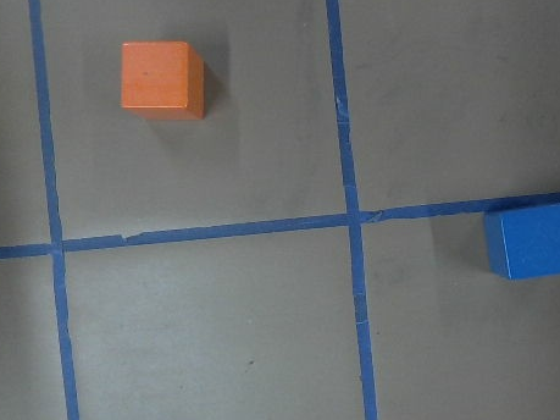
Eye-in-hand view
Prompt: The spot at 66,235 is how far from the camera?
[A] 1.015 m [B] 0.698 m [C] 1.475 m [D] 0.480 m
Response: D

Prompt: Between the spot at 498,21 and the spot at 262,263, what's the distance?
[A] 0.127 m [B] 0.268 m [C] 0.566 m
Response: B

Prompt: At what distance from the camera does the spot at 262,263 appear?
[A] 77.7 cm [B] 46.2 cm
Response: B

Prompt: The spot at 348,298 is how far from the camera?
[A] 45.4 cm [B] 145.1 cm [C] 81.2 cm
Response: A

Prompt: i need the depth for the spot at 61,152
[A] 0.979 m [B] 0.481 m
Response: B

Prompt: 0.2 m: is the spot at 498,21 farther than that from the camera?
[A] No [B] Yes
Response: B

